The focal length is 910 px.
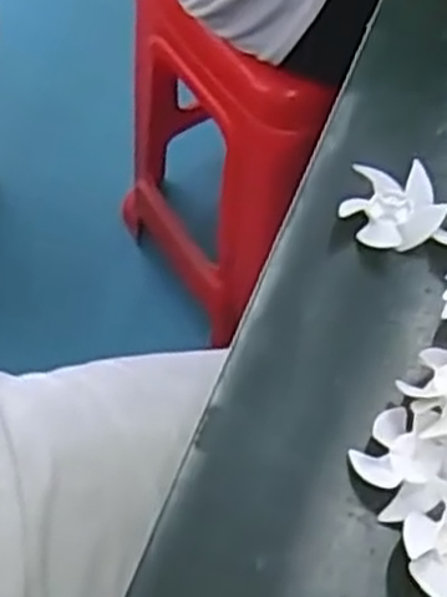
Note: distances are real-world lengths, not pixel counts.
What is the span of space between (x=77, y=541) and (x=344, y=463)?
0.178 meters

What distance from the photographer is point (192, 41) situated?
881 millimetres

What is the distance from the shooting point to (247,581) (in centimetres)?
31.1

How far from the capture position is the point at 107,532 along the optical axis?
450 millimetres

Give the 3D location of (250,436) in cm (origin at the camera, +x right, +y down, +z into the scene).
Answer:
(1.0, 5.1, 33.5)

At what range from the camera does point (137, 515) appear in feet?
1.488

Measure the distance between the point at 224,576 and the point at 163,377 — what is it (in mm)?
238

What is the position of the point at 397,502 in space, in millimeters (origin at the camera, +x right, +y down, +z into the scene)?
(61, 71, 312)

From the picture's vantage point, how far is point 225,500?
1.061 ft

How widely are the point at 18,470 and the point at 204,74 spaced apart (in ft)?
1.746

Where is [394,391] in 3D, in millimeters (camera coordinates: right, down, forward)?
(64, 35, 336)

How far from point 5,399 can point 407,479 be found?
262 mm

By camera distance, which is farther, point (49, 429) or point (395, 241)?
point (49, 429)

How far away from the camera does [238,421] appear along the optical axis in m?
0.338

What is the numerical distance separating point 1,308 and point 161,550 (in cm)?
118.0

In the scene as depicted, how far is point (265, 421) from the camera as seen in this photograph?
338mm

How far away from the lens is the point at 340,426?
33.3 cm

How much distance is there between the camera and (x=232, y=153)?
920 mm

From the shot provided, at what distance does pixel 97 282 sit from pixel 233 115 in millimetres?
593

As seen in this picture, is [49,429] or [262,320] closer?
[262,320]
